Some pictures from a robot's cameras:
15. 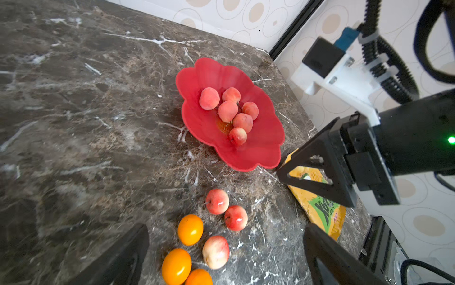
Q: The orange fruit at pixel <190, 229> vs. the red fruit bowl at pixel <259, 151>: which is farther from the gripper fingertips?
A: red fruit bowl
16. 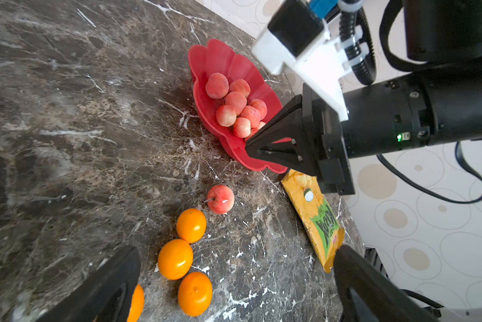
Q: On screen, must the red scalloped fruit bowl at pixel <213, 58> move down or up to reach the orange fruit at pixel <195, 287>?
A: down
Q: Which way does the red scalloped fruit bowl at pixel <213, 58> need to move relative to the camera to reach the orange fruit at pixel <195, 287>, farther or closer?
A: closer
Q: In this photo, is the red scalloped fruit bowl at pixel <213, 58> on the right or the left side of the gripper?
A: left
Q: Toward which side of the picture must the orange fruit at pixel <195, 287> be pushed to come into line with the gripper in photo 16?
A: right
